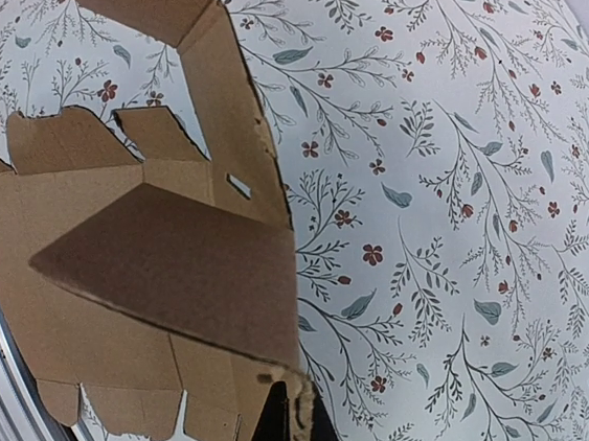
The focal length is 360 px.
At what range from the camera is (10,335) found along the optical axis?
0.232 m

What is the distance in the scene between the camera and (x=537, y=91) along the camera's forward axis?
30.1 centimetres

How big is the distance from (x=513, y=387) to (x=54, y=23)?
1.861ft

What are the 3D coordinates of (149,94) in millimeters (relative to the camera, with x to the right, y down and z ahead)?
(-119, -103, 263)

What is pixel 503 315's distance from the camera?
10.76 inches

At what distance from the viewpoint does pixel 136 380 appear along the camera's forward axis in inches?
8.83

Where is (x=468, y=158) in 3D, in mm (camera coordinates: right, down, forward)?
(152, -54, 284)

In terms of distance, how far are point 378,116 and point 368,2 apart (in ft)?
0.402

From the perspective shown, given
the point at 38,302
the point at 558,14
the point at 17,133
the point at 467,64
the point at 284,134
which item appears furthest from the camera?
the point at 558,14

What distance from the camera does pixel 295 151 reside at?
270 millimetres

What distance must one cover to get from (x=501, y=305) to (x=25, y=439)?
1.481ft

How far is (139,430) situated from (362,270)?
220 mm

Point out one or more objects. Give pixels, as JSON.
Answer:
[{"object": "paper box", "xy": [162, 267]}]

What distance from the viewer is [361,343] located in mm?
260

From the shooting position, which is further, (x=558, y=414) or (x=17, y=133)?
(x=558, y=414)

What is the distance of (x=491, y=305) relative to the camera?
27.3 cm

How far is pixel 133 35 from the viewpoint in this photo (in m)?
0.267

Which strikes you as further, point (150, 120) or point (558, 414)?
point (558, 414)
